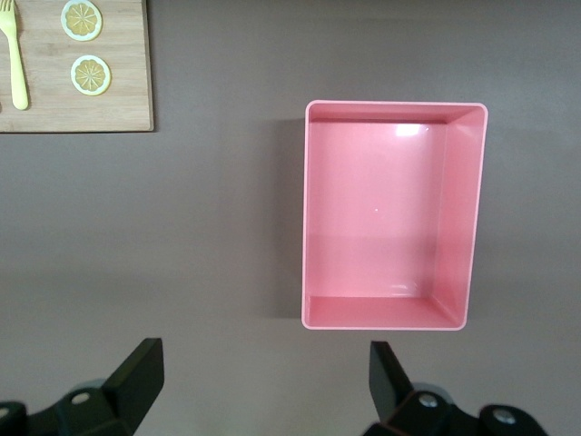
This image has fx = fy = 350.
**Question:** Range to the point at (418, 292)?
**Answer:** Approximately 0.609m.

**Question:** How much distance separates the camera from the bin? If it isn't there, say NOT_FOUND.
**Answer:** Approximately 0.552m.

